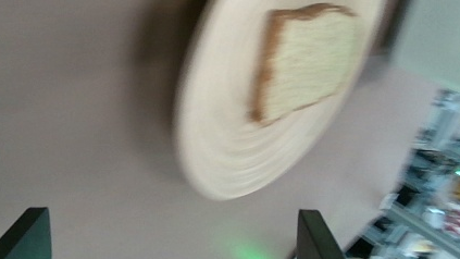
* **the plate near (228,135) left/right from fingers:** 3.6 centimeters to the right.
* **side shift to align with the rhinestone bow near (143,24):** Not in this picture.
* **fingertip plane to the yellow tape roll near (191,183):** Not visible.
